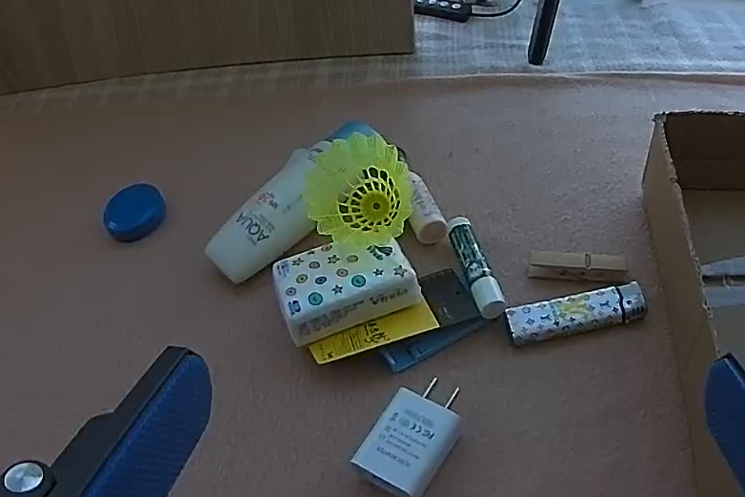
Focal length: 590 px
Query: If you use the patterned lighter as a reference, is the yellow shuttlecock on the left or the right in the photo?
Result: left
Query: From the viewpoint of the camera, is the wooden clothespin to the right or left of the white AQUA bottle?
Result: right
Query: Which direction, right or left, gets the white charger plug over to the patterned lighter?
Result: right
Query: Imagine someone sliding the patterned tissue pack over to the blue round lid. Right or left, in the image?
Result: left
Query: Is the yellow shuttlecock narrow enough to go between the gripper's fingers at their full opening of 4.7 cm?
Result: no
